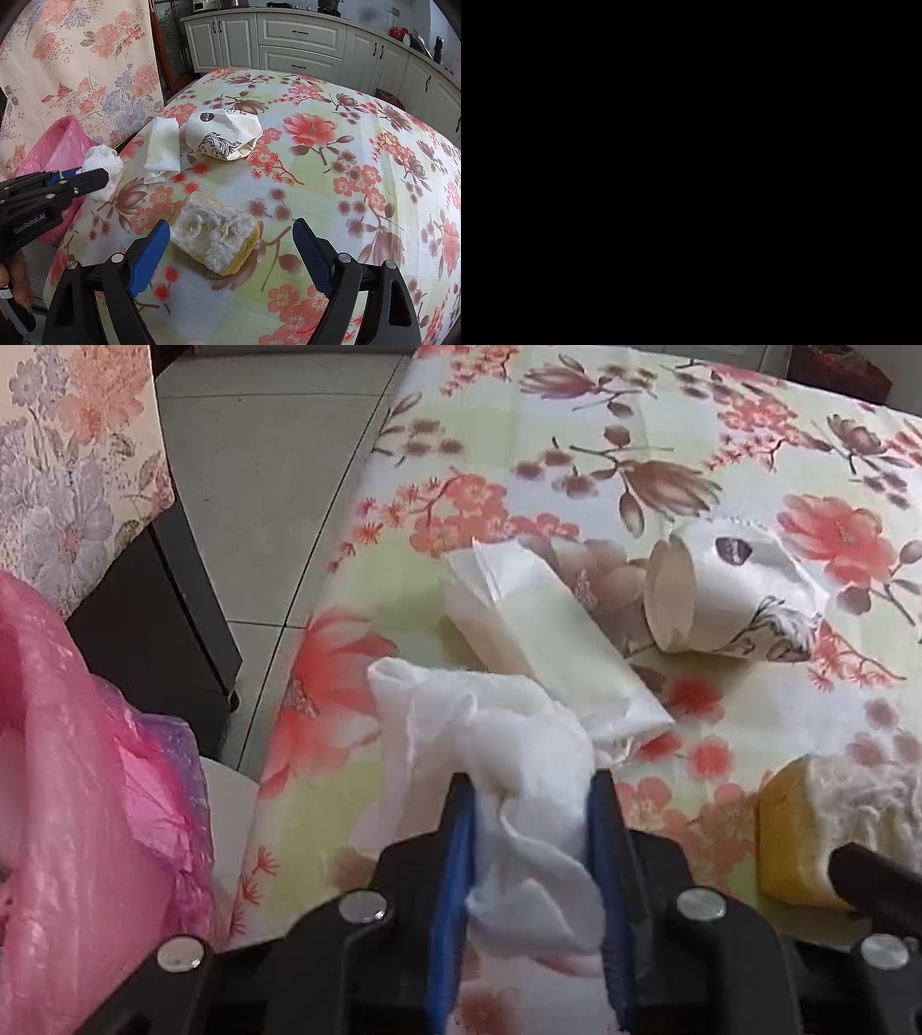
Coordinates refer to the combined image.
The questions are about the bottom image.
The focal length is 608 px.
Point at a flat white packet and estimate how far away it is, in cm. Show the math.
Position in the image: (545, 636)
Edge pixels: (463, 550), (628, 755)
Size in pixels = sqrt((628 - 463)**2 + (755 - 550)**2) = 263 px
Real size ~ 9.3 cm
Distance from the camera = focal length * real size / size in pixels = 608 * 9.3 / 263 = 21.5 cm
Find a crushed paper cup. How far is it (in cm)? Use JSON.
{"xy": [721, 597], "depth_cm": 20.0}
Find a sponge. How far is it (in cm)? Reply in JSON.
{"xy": [849, 823], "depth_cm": 16.7}
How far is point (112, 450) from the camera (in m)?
0.437
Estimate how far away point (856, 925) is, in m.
0.174
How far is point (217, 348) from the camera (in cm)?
155.6
